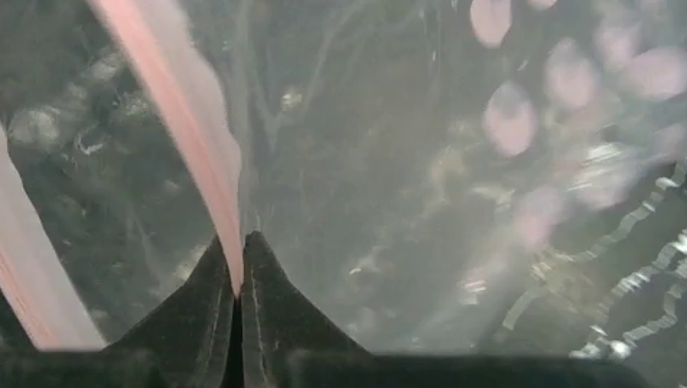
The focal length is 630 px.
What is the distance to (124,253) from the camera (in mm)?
381

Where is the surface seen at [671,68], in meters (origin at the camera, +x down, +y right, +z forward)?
(-0.073, 0.187, 0.390)

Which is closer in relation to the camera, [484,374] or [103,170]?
[484,374]

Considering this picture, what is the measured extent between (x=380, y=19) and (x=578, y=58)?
4.62 inches

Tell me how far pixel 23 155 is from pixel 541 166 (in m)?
0.321

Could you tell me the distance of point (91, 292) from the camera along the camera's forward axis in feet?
1.256

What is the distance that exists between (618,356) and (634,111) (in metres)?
0.141

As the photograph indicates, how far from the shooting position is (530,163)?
0.387 meters

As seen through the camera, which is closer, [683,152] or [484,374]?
[484,374]

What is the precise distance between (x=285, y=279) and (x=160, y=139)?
0.295 meters

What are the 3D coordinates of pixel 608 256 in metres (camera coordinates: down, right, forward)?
(0.035, 0.149, 0.388)

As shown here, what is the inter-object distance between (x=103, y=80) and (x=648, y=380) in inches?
14.56

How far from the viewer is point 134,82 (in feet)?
1.250

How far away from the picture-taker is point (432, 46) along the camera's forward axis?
0.386 meters

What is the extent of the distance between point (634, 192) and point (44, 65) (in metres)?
0.369

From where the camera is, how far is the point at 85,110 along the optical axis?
0.381 meters

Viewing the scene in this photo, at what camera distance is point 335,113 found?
38.5 cm

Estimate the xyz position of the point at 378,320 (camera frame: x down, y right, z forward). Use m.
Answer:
(0.075, 0.019, 0.384)

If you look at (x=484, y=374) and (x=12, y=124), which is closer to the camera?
(x=484, y=374)

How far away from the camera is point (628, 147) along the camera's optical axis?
0.389 m

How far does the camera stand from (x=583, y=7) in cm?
38.9
